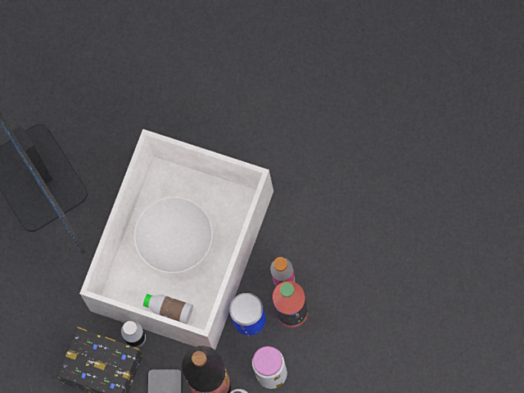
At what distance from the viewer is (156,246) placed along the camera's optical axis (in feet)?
17.38

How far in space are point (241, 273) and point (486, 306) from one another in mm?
558

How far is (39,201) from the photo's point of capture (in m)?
5.34

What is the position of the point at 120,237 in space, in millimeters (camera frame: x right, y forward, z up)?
(-322, 5289, -94)

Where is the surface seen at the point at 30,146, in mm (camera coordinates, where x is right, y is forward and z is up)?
(-508, 5097, 110)

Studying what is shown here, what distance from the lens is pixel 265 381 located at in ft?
16.81

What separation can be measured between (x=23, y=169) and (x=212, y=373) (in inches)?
29.47

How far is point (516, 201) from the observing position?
5280mm

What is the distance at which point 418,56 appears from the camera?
539.1 cm

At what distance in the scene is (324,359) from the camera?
5.21 m

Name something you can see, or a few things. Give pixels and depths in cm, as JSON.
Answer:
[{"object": "can", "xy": [247, 313], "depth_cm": 513.6}]

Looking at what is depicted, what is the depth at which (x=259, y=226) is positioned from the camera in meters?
5.29

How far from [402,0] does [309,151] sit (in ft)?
1.40

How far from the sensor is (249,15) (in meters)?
5.45

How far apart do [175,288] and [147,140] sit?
343 millimetres
